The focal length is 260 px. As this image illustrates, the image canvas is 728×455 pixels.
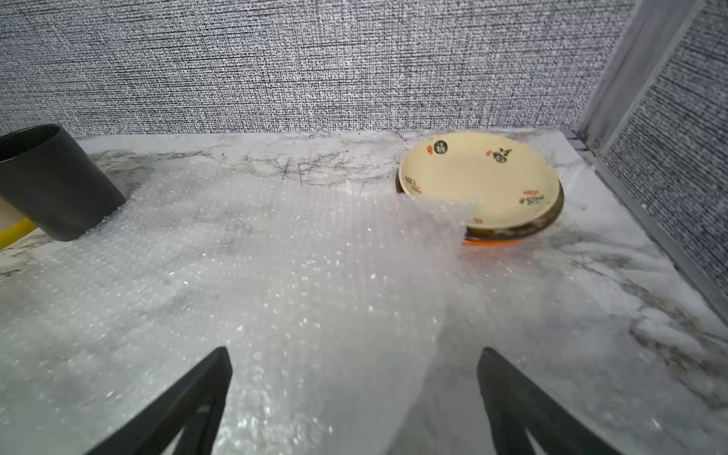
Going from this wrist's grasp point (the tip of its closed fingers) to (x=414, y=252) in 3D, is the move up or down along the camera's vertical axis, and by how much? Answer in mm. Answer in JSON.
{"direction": "up", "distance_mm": 22}

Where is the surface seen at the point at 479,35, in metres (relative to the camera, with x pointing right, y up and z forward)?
(0.173, 0.240, 0.353)

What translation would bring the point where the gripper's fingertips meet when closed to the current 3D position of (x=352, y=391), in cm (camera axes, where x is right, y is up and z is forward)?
(-0.2, -5.8, 7.9)

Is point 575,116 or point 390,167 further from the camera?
point 575,116

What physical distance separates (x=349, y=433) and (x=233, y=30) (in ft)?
1.645

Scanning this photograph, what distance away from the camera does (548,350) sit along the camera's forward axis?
0.591ft

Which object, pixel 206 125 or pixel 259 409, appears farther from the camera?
pixel 206 125

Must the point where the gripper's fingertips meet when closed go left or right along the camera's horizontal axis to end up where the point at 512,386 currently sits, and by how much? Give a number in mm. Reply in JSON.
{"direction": "right", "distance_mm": 46}

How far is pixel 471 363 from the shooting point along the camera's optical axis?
0.587 feet

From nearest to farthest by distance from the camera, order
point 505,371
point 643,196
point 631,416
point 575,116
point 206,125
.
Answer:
point 505,371
point 631,416
point 643,196
point 575,116
point 206,125

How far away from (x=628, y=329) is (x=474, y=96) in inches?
13.12

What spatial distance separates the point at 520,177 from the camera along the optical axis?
279mm

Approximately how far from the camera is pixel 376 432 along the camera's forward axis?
0.516 ft

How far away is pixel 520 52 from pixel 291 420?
47.6cm

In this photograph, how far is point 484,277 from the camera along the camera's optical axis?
8.83 inches

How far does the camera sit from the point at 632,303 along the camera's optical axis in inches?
7.76

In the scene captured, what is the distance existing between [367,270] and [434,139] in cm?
18.4

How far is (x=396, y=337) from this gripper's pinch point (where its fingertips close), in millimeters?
110

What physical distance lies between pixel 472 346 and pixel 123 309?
1.002 feet

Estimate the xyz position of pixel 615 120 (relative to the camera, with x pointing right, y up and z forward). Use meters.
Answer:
(0.346, 0.123, 0.336)

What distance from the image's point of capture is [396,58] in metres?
0.387

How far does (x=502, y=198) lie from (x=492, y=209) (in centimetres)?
1.9

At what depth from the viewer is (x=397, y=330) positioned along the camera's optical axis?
0.199 m

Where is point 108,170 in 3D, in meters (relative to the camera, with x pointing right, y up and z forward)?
(-0.416, 0.079, 0.429)

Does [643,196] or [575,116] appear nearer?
[643,196]

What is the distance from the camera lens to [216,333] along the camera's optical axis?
212mm

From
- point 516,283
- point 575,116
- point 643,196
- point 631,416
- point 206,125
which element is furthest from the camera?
point 206,125
